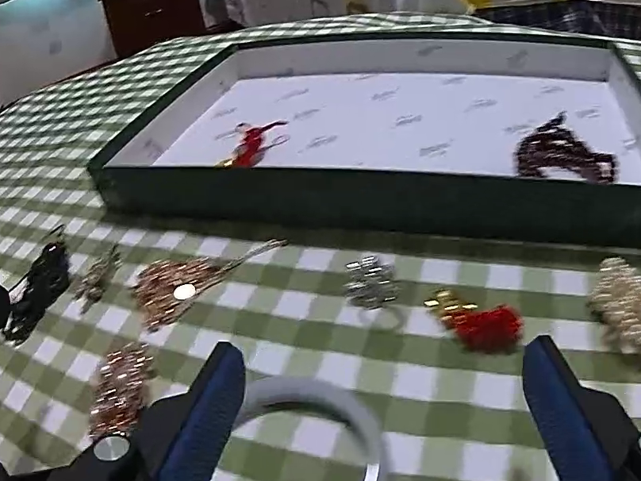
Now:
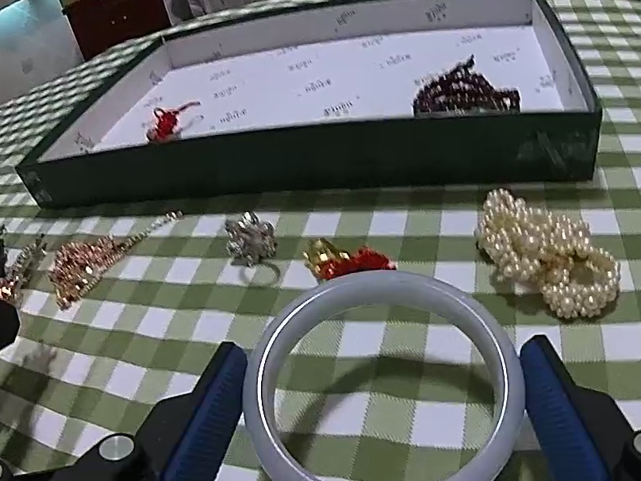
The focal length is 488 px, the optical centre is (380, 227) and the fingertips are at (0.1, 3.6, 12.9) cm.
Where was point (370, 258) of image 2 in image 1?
[505, 314]
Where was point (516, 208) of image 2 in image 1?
[630, 277]
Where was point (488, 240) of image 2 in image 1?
[607, 305]
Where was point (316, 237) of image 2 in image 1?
[436, 285]
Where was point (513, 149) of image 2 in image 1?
[614, 216]
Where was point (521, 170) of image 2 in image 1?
[620, 236]
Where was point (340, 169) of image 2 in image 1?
[449, 217]
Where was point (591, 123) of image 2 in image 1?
out of view
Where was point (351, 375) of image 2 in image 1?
[487, 425]
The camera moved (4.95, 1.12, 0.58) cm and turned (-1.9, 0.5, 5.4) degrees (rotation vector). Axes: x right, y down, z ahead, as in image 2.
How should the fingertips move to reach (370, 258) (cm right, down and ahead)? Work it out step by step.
Same point in image 1: (505, 314)
Lens distortion: small
With the camera's turn undone = (505, 314) rotated by (1.9, -0.5, -5.4) degrees = (507, 285)
Disparity in x = 507 − 370 = 137 px
Pixels from centre = 507 − 380 = 127 px
Depth = (focal length × move right − pixels from centre × move ahead) ÷ disparity = (488 × 4.95 − 127 × 0.58) ÷ 137 = (2415.6 − 73.66) ÷ 137 = 2341.94 ÷ 137 = 17.1 cm
Right of the camera = (x − centre x) × depth ÷ focal length = (370 − 380) × 17.1 ÷ 488 = -0.4 cm
Down from the camera = (y − centre y) × depth ÷ focal length = (258 − 227) × 17.1 ÷ 488 = 1.1 cm
From the fingertips = (right, down, depth) − fingertips = (-0.4, 1.1, 17.1) − (0.1, 3.6, 12.9) = (-0.5, -2.5, 4.2) cm
If I closed now, would that point be between the fingertips? no
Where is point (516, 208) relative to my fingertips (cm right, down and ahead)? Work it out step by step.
Same point in image 1: (630, 277)
Lens distortion: too large to triangulate
Depth by eye ≈ 17.1 cm
Right of the camera = (x − centre x) × depth ÷ focal length = (516 − 380) × 17.1 ÷ 488 = 4.8 cm
Down from the camera = (y − centre y) × depth ÷ focal length = (208 − 227) × 17.1 ÷ 488 = -0.7 cm
From the fingertips = (right, down, depth) − fingertips = (4.8, -0.7, 17.1) − (0.1, 3.6, 12.9) = (4.7, -4.3, 4.2) cm
If I closed now, would that point be between the fingertips? no
